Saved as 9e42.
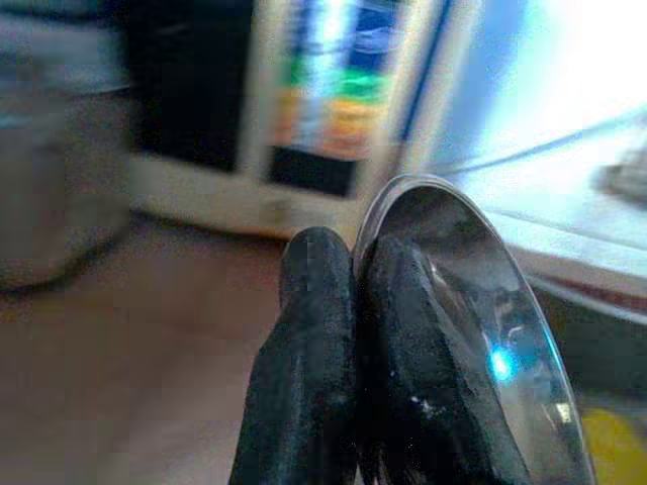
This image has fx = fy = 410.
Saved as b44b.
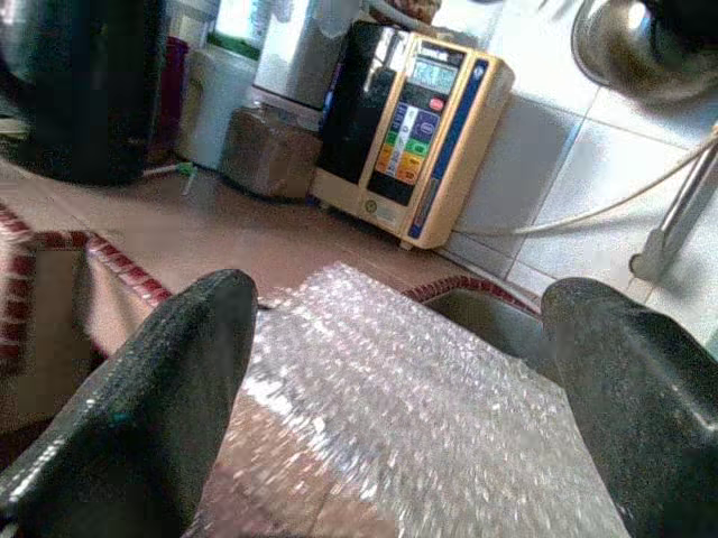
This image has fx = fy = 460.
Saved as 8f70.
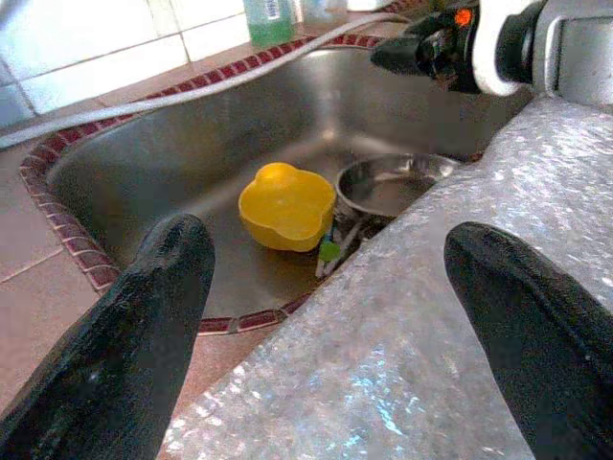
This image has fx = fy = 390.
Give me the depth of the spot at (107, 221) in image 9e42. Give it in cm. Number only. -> 27.6
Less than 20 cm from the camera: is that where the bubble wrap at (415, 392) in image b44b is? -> No
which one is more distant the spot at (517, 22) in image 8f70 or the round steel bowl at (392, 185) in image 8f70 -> round steel bowl at (392, 185) in image 8f70
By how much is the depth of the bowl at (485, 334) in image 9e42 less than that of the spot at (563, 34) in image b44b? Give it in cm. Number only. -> 49.0
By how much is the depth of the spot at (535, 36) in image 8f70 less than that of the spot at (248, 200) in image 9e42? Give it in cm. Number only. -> 7.7
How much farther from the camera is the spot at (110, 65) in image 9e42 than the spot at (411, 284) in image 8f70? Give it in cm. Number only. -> 10.6
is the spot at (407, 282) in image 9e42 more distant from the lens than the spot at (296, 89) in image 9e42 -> No
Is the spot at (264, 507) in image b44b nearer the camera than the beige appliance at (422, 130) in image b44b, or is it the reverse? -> spot at (264, 507) in image b44b
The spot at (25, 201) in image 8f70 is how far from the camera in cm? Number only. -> 28.4
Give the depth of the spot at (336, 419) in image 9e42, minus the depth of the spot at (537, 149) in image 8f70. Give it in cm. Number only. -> -13.2
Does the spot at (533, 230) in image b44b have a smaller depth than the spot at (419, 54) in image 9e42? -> No
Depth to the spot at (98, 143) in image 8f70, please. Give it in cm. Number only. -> 38.1
